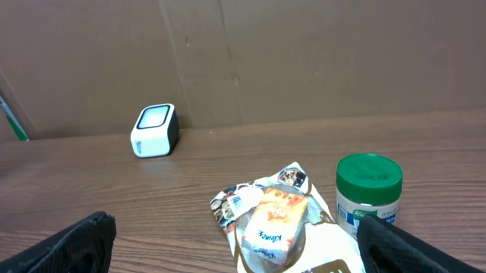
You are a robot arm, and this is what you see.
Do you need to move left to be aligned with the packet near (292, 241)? no
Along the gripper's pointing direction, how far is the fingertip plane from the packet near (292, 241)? Around 10.3 cm forward.
